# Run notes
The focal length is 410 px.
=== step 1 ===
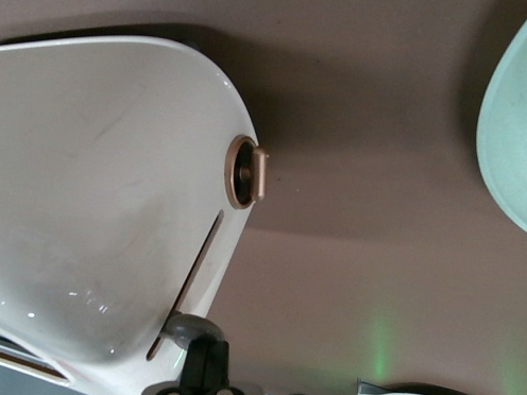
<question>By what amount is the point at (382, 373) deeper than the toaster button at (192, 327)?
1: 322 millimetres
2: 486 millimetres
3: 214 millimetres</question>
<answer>1: 322 millimetres</answer>
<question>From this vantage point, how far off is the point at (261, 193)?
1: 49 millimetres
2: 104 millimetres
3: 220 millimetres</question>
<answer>3: 220 millimetres</answer>
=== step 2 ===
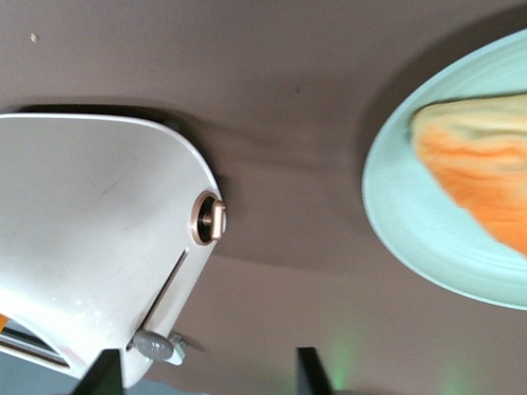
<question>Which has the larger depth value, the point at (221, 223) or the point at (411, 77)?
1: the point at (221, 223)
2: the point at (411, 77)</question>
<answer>1: the point at (221, 223)</answer>
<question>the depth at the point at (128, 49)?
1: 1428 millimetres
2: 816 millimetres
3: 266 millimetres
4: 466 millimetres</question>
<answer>3: 266 millimetres</answer>
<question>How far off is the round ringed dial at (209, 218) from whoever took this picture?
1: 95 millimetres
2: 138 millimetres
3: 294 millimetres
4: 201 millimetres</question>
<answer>3: 294 millimetres</answer>
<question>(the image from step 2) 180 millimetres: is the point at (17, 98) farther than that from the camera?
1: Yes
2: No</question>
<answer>1: Yes</answer>
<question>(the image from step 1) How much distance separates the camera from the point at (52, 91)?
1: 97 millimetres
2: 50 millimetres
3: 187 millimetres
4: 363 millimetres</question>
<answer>3: 187 millimetres</answer>
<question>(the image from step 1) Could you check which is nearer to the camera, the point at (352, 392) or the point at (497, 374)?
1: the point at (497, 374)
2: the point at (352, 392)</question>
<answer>1: the point at (497, 374)</answer>
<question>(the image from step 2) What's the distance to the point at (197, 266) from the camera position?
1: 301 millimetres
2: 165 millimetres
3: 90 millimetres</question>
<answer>1: 301 millimetres</answer>
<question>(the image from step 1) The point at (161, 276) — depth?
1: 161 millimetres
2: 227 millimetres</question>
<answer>1: 161 millimetres</answer>
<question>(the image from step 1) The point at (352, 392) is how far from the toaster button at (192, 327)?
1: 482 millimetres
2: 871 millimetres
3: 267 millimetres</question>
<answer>1: 482 millimetres</answer>
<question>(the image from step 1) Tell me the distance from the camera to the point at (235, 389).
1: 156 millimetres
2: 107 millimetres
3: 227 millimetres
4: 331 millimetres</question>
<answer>2: 107 millimetres</answer>
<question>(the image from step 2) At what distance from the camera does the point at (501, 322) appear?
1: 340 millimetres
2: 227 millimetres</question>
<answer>1: 340 millimetres</answer>
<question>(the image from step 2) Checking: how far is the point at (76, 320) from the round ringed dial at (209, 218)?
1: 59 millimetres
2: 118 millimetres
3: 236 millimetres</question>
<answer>2: 118 millimetres</answer>
